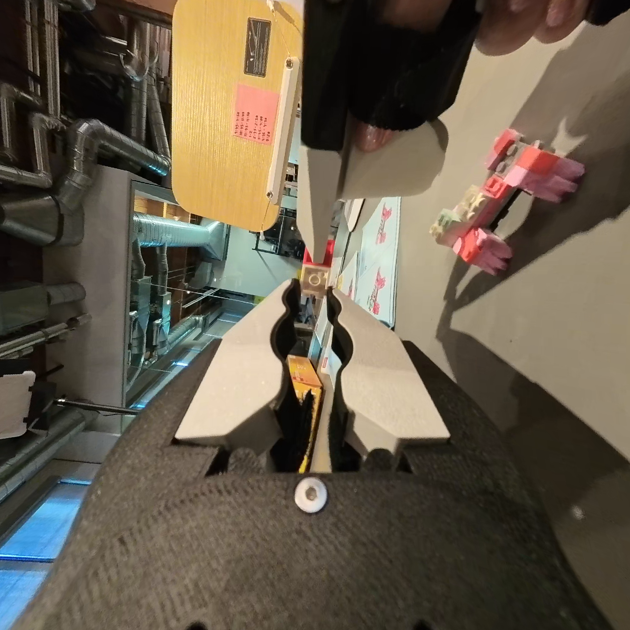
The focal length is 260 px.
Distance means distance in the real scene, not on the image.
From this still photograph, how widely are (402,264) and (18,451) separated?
11.591 feet

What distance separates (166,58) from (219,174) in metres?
4.250

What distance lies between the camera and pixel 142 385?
449.0 cm

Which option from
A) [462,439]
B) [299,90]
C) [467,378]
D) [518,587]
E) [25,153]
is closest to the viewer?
[518,587]

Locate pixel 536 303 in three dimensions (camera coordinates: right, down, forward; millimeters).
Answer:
(100, -5, 119)

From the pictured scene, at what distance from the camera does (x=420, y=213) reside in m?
0.244

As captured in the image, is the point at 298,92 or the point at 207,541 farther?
the point at 298,92

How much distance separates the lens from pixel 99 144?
234.9 cm

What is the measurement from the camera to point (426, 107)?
8.4 cm

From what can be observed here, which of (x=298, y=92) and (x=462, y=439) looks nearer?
(x=462, y=439)

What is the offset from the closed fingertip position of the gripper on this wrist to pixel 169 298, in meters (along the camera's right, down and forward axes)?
(-2.537, -0.280, 4.466)

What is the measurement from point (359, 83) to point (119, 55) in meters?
3.712

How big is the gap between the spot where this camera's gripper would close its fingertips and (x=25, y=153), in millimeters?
3359

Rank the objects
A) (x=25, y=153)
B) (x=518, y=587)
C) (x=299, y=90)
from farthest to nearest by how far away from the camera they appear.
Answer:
(x=25, y=153) > (x=299, y=90) > (x=518, y=587)

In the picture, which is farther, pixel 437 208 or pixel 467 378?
pixel 437 208

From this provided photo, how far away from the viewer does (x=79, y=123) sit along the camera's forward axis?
218.5cm

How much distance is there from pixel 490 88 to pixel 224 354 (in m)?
0.243

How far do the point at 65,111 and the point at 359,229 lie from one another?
368.4 centimetres

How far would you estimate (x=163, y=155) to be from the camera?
317.1cm

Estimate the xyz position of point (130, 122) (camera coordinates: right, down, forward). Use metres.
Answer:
(-1.996, -2.081, 2.859)

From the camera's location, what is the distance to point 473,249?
14.6 centimetres

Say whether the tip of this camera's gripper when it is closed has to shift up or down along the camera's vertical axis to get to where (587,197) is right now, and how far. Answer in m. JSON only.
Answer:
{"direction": "up", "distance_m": 0.033}

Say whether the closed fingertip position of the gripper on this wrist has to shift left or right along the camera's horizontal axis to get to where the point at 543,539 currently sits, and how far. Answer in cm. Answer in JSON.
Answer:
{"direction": "right", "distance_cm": 4.1}

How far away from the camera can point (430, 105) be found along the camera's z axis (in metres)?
0.084

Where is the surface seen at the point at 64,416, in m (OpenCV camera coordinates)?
(-2.608, 1.058, 2.755)

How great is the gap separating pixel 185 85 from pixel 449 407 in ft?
2.120

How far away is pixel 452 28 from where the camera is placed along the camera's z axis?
72 mm
